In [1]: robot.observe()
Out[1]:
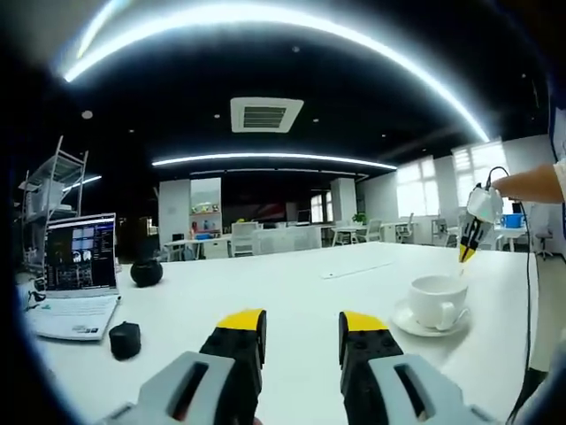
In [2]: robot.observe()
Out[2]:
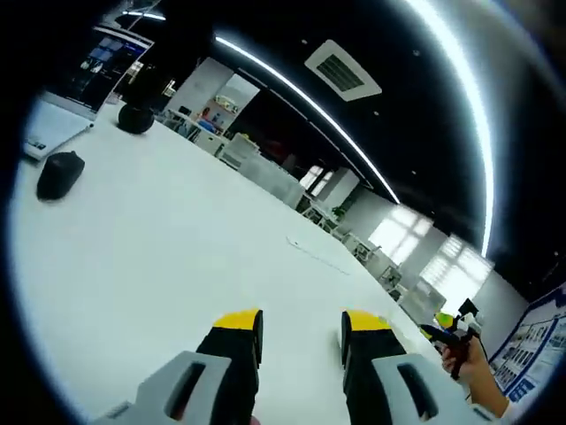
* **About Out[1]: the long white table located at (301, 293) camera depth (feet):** 1.5
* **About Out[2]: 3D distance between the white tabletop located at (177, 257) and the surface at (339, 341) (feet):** 0.9
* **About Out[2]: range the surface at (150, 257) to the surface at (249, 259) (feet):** 0.6
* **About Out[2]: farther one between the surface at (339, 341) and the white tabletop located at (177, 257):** surface at (339, 341)
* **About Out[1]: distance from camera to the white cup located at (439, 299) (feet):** 0.6
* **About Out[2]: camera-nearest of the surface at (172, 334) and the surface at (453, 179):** surface at (172, 334)
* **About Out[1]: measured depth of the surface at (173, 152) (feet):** 9.8
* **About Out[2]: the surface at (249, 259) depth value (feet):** 1.0
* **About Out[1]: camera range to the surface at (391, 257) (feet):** 2.5
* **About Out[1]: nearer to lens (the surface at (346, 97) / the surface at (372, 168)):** surface at (346, 97)
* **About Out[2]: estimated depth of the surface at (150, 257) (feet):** 0.5
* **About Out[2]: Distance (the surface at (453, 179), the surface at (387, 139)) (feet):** 4.6
